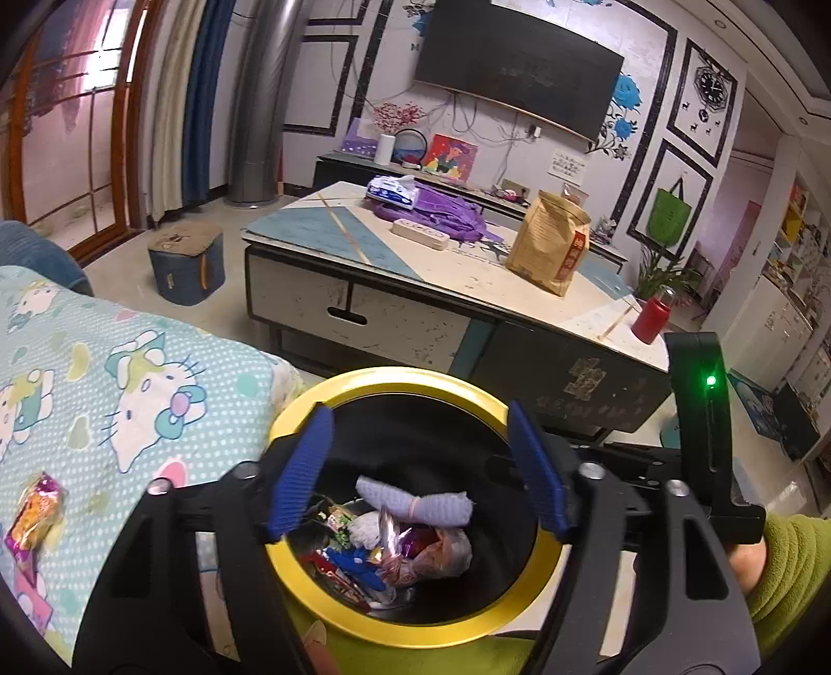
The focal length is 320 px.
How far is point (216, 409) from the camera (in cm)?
17.8
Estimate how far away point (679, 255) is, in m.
1.827
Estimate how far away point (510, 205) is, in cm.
172.9
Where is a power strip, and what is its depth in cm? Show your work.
Pixel: (405, 228)
Opposite edges: (393, 223), (448, 244)
Apparent size = √((448 - 393)² + (244 - 223)²) = 59 px
Physical size ≈ 16.5 cm
Depth = focal length × physical size / apparent size = 320 × 16.5 / 59 = 89.5 cm
